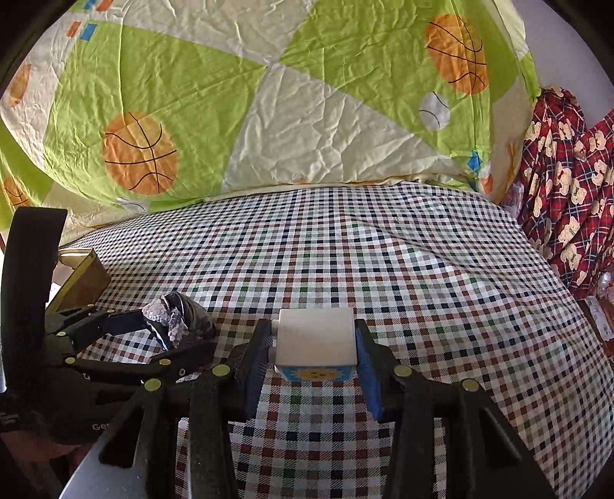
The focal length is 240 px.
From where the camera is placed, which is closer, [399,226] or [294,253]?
[294,253]

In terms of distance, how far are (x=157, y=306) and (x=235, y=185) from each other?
0.248m

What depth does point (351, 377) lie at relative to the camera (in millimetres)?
109

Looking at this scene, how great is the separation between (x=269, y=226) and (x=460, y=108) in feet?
1.202

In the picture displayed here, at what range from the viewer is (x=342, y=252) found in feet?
0.793

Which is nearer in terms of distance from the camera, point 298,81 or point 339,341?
point 339,341

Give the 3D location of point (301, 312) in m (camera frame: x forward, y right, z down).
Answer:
(0.116, -0.004, 0.024)

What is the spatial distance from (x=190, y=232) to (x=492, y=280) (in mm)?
380

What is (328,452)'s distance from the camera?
10.3 cm

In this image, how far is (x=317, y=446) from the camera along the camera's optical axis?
0.106 metres

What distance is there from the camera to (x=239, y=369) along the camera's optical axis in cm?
7.7

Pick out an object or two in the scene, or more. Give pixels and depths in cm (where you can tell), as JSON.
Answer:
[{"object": "white cube block", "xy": [317, 338], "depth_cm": 10.7}, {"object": "open brown-gold box", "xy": [83, 276]}, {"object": "sheet", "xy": [384, 250], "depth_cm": 23.9}]

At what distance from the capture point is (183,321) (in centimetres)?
14.5

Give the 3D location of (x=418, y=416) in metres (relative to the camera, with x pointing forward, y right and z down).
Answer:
(0.052, 0.031, 0.043)

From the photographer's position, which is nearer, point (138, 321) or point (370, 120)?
point (138, 321)

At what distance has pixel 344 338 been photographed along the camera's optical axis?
10.5 centimetres

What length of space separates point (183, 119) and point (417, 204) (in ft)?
1.191

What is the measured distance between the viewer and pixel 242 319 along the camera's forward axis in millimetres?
185
